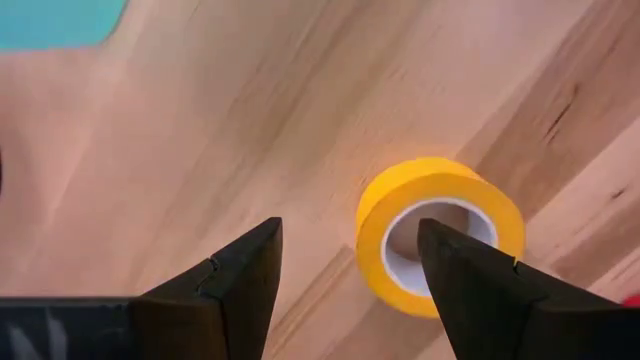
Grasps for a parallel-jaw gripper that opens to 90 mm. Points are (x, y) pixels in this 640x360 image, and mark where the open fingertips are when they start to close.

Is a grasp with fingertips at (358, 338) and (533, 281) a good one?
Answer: No

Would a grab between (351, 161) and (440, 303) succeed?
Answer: Yes

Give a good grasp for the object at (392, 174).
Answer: [[336, 256], [521, 175]]

